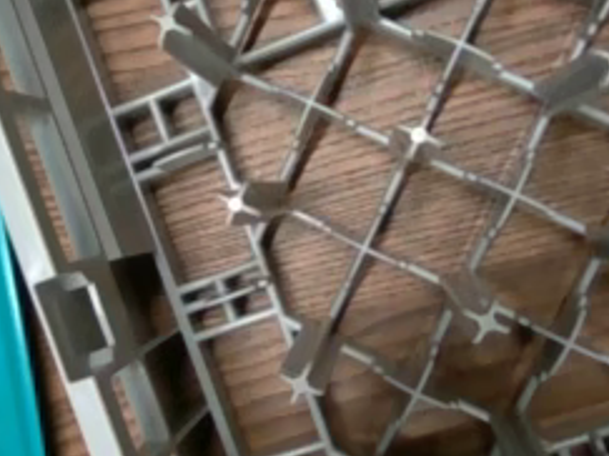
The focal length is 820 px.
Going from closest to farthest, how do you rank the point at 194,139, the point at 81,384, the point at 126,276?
the point at 81,384 → the point at 126,276 → the point at 194,139

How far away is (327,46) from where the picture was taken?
0.31 metres

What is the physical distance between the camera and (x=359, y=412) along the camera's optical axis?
0.31 m

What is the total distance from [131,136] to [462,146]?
125mm

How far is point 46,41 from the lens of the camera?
10.38 inches

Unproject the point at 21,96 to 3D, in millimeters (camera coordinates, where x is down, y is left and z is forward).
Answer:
(-39, 84, 238)

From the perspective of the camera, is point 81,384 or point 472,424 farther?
point 472,424

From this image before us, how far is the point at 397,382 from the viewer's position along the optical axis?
0.28 meters

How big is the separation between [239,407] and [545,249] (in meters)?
0.13

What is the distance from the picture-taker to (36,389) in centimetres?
31.5

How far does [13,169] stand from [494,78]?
0.560 feet

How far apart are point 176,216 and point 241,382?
7.0 cm

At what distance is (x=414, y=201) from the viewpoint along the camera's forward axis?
307 mm

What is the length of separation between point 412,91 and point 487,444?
134 millimetres

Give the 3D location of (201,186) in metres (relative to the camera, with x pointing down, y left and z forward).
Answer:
(-0.016, 0.041, 0.318)

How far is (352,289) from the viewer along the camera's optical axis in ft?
1.02

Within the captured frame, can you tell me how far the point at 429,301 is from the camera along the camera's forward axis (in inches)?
12.20

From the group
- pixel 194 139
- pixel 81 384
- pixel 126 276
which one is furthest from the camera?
pixel 194 139

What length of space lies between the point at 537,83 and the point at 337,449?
0.489ft

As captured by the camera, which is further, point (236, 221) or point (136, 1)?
point (136, 1)

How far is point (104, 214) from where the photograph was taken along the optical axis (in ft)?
0.86

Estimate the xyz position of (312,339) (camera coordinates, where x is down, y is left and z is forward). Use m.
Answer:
(0.035, -0.002, 0.254)

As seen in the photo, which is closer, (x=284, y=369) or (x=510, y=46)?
(x=284, y=369)
